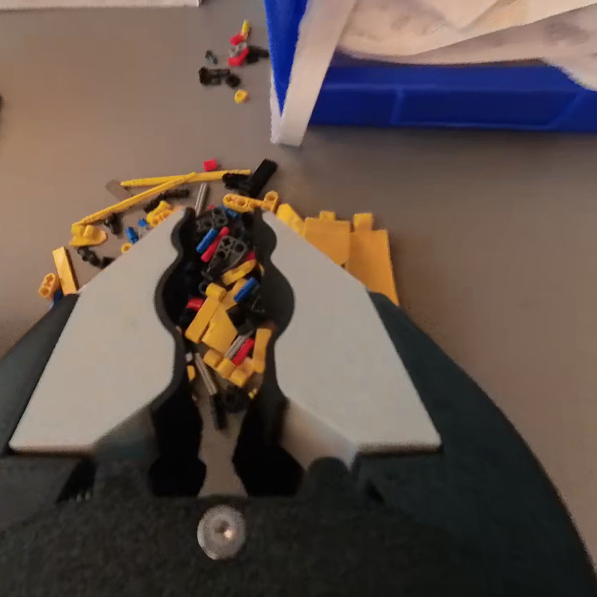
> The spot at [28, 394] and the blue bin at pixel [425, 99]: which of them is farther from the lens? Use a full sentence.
For the spot at [28, 394] versus the blue bin at pixel [425, 99], the deeper object is the blue bin at pixel [425, 99].
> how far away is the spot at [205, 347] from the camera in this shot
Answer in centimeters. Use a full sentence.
Relative to the camera, the spot at [205, 347] sits at a depth of 21.1 cm.
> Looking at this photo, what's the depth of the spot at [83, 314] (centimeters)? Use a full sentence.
The estimated depth of the spot at [83, 314] from the camera is 8.2 cm.
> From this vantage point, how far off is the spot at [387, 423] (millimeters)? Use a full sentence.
Measured from the camera, the spot at [387, 423] is 72 mm away.
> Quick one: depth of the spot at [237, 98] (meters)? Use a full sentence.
Measured from the camera, the spot at [237, 98] is 0.267 m away.
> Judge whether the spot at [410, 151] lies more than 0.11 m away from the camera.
Yes.
